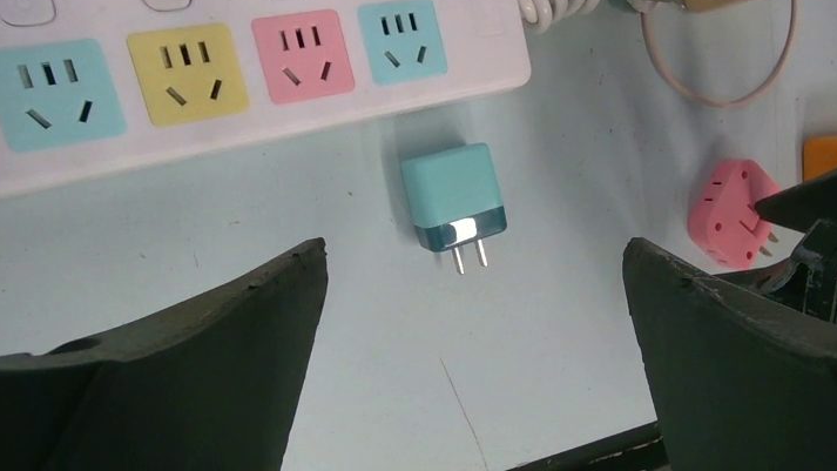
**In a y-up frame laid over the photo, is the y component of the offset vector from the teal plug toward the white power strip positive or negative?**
positive

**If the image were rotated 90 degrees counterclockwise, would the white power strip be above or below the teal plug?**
below

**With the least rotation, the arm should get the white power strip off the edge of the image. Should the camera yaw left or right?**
right

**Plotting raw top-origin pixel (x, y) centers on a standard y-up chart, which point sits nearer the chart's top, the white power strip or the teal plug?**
the teal plug

